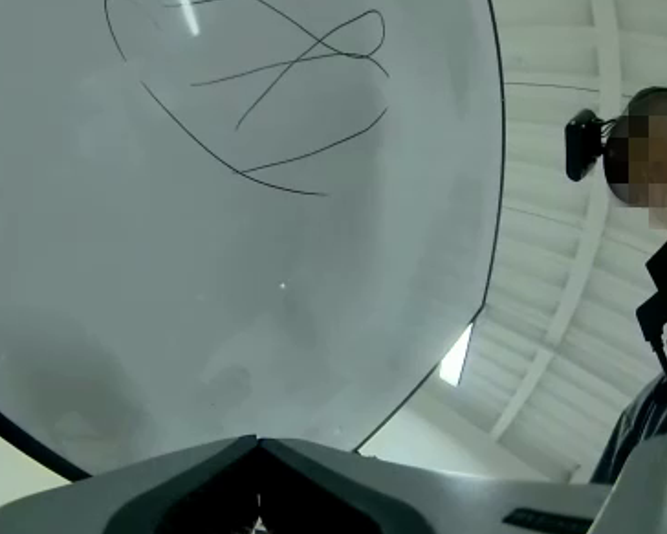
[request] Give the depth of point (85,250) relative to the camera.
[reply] 11.7 cm.
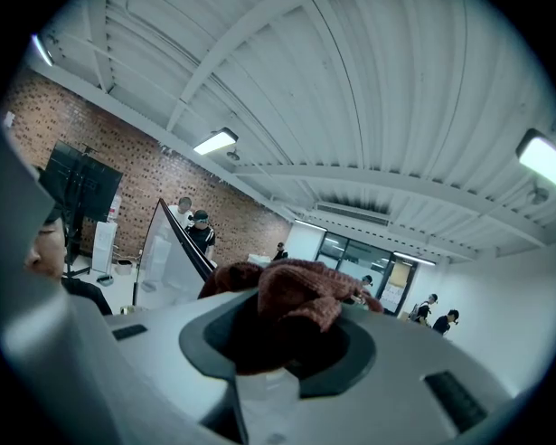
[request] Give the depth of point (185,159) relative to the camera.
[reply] 219.8 cm.
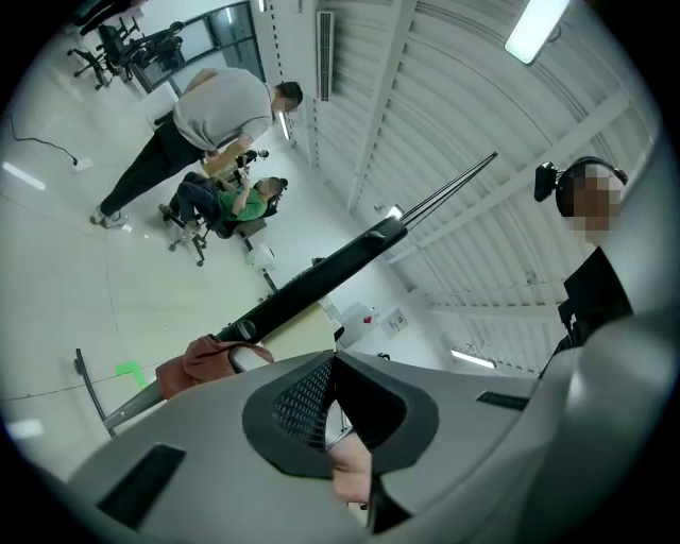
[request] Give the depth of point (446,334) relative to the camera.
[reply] 356.4 cm.
